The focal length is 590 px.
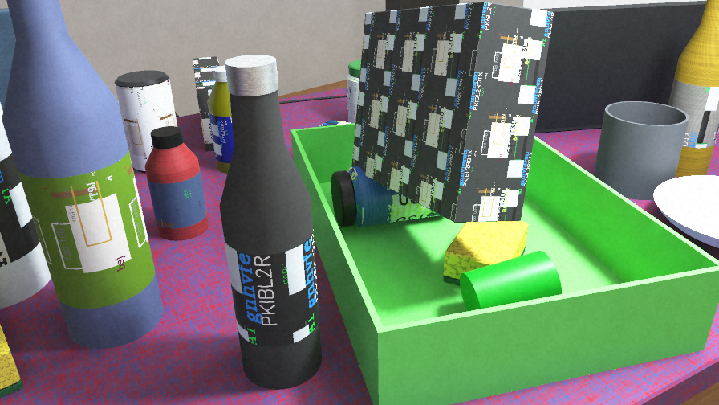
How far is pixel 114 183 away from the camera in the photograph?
42.5cm

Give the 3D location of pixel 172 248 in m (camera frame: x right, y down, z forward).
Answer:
(-0.193, 0.047, 0.604)

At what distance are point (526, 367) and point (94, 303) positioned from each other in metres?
0.325

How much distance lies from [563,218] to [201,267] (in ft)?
1.222

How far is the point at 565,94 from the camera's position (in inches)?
32.52

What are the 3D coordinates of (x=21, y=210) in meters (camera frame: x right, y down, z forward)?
(-0.296, 0.007, 0.514)

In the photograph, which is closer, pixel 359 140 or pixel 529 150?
pixel 529 150

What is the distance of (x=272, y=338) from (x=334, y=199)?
0.249 m

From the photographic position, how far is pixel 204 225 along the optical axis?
24.85 inches

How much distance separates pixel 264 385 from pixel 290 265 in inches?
4.09

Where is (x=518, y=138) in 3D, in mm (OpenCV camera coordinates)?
(123, -49, 452)

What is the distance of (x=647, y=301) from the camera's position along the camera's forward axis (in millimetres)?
413

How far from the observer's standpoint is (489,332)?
388mm

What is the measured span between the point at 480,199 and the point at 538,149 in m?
0.225

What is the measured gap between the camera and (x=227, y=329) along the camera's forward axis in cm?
48.8

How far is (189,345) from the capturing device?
471 millimetres

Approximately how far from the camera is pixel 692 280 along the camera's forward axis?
1.360 feet

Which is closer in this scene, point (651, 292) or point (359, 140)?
point (651, 292)

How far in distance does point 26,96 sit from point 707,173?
0.743 metres

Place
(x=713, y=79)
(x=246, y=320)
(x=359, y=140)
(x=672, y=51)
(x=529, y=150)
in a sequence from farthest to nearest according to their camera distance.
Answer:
(x=672, y=51) > (x=713, y=79) > (x=359, y=140) > (x=529, y=150) > (x=246, y=320)

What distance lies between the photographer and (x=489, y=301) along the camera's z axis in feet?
1.491

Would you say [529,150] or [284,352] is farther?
[529,150]

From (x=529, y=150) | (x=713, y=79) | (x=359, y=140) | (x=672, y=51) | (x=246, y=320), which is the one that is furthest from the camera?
(x=672, y=51)
